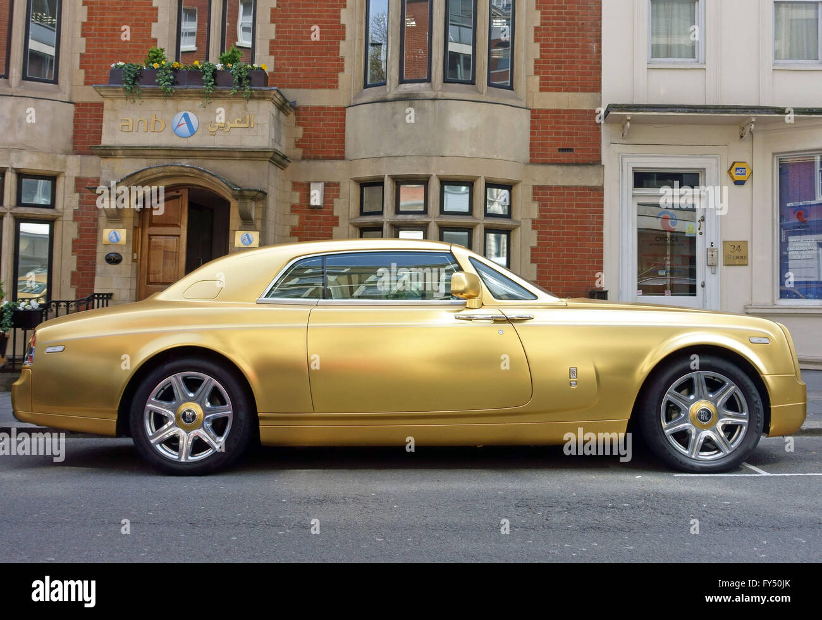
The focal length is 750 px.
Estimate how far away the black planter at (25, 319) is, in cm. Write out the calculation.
Edges: (11, 319), (43, 319)
Actual size ≈ 39.4 cm
Size in the image = 43 - 11 = 32 px
Depth = focal length * actual size / size in the image = 750 * 39.4 / 32 = 923.4 cm
